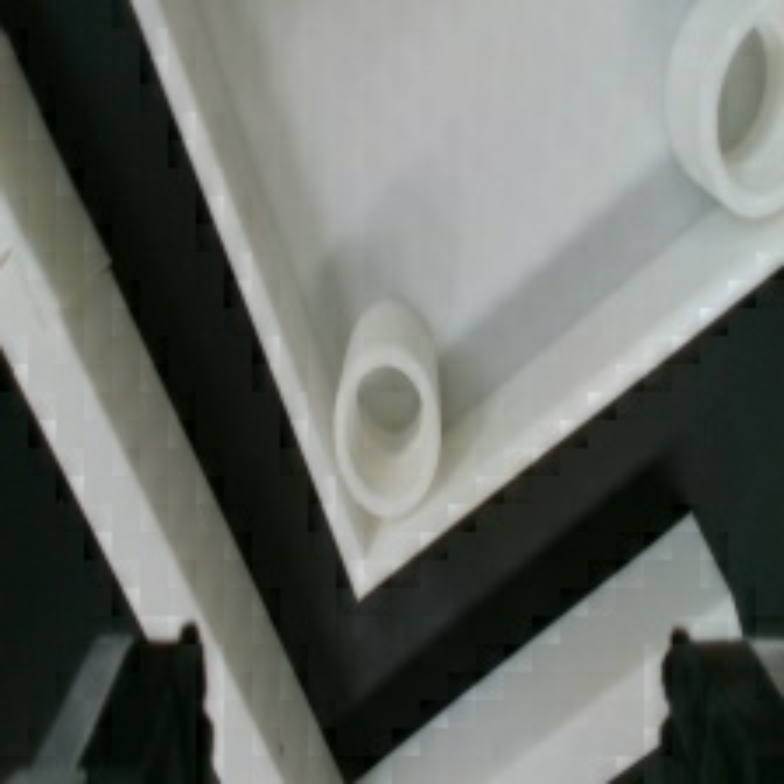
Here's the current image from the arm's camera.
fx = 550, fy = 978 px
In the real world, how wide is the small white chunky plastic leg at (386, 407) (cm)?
About 3.1 cm, judging by the image.
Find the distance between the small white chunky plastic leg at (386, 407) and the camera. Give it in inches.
7.7 in, roughly.
